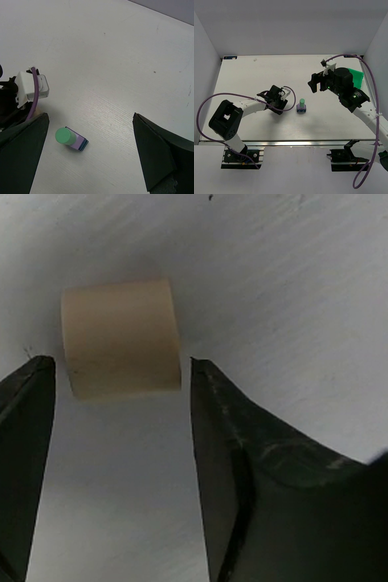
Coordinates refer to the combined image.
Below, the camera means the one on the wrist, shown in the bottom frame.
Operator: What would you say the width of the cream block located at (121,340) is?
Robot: 2.9 cm
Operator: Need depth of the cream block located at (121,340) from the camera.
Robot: 13.1 cm
